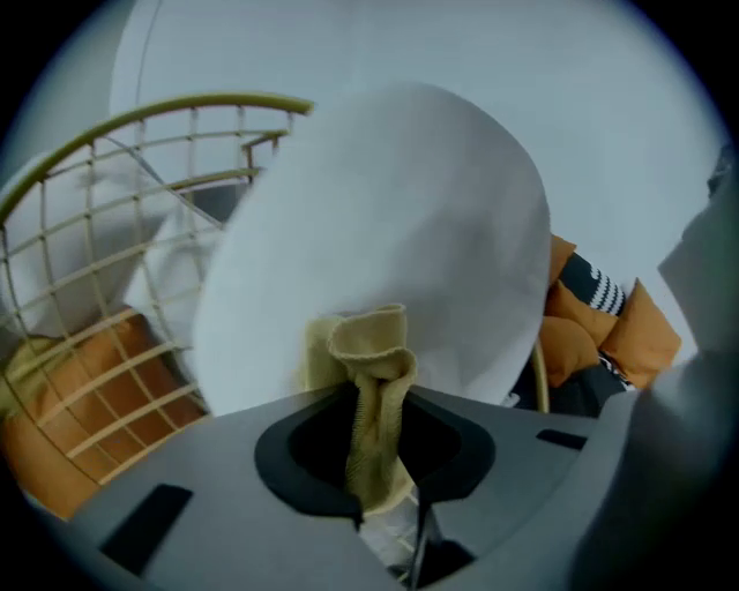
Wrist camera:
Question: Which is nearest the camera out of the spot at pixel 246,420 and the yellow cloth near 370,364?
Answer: the spot at pixel 246,420

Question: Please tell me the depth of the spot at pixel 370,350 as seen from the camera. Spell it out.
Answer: ten centimetres

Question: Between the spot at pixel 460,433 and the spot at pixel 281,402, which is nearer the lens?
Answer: the spot at pixel 460,433

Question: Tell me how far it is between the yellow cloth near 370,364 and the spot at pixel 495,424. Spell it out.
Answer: seven centimetres

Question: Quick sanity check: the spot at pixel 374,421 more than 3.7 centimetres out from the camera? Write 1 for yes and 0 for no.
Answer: 1

